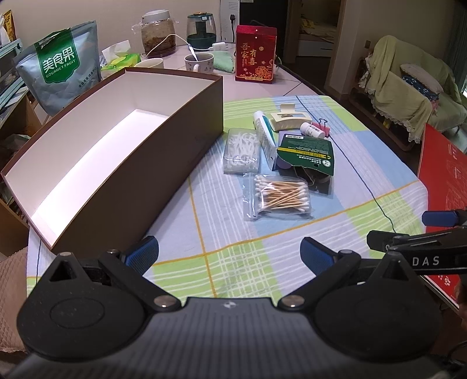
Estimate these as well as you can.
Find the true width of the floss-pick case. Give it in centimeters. 5.8 cm
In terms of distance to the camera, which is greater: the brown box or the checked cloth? the checked cloth
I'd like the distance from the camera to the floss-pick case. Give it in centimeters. 34.6 cm
